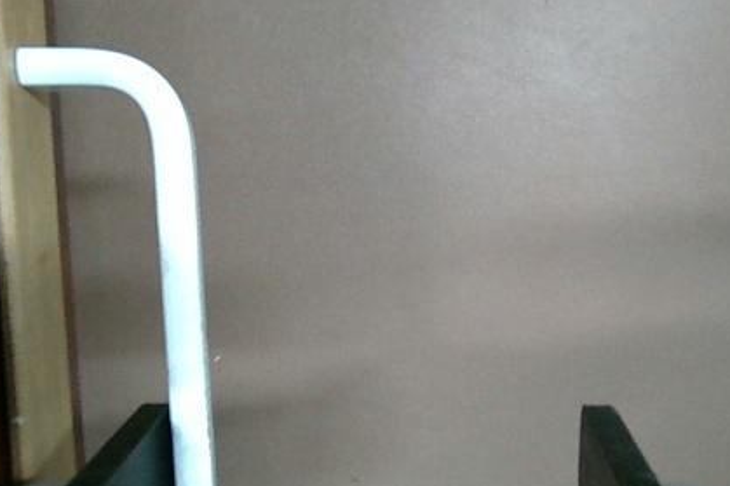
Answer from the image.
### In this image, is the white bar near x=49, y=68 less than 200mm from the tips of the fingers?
Yes

